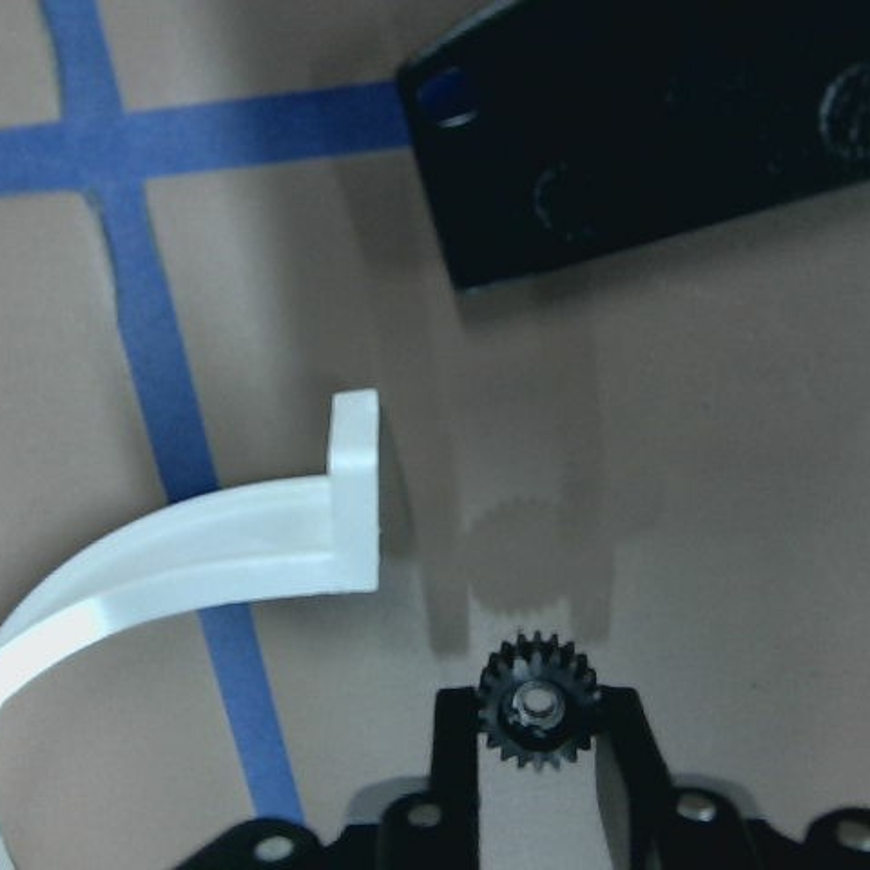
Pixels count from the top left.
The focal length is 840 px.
The distance from the fingertips to the small black toothed bearing gear located at (541,687) is 1.6 cm.
